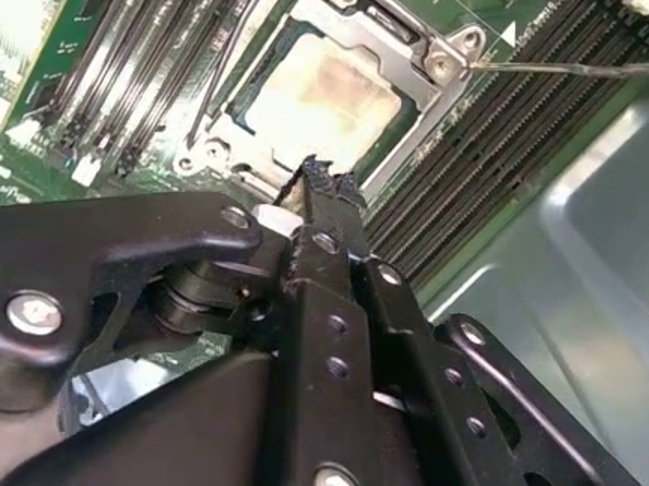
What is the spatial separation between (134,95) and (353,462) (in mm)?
168

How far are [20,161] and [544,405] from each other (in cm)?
19.4

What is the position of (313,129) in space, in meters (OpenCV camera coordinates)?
(-0.004, -0.039, 0.208)

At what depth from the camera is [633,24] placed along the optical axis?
199mm

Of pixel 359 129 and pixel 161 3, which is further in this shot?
pixel 359 129

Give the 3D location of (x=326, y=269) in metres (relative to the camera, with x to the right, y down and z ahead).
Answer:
(0.000, 0.005, 0.118)

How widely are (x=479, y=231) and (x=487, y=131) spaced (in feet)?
0.141

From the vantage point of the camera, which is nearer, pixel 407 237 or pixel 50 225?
pixel 50 225

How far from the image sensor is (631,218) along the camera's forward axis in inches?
7.88

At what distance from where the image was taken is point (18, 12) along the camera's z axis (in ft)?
0.611

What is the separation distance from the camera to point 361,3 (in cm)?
19.2

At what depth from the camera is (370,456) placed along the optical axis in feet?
0.230

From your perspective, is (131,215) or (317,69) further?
(317,69)

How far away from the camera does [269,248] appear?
0.121 m

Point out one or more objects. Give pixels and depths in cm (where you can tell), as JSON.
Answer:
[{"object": "thin locking lever", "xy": [567, 69]}, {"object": "cpu", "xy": [328, 104], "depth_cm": 20.3}]

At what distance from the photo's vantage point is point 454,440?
80 mm

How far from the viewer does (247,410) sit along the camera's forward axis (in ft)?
0.250

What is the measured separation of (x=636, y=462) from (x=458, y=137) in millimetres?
118
